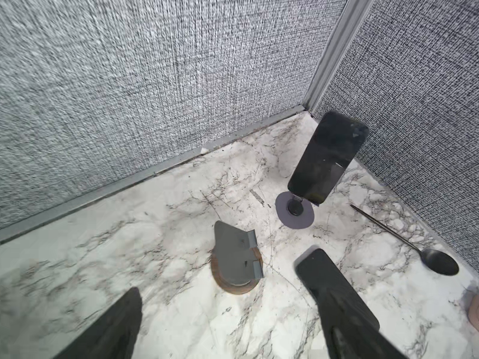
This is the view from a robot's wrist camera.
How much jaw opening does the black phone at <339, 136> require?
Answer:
7.0 centimeters.
